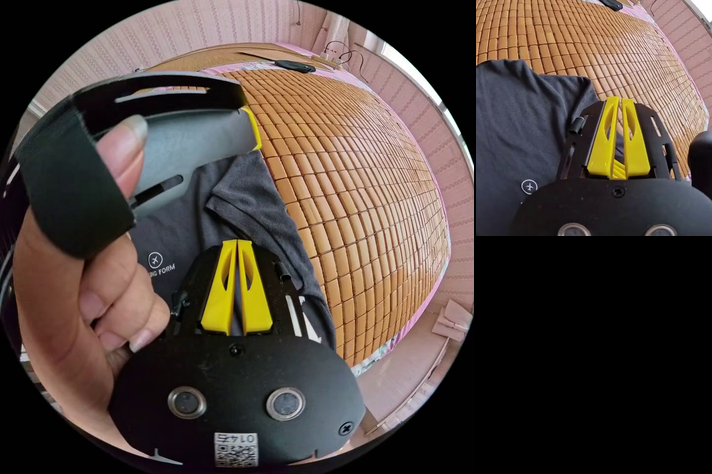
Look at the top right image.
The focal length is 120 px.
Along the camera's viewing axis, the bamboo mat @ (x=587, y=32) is 35.9 centimeters out.
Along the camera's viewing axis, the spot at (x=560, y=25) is 31.7 centimeters out.
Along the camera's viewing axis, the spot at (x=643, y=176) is 6.3 centimeters out.
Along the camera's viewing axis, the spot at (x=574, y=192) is 5.5 centimeters out.
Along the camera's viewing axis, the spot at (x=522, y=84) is 23.5 centimeters out.
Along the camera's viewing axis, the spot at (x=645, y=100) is 39.0 centimeters out.
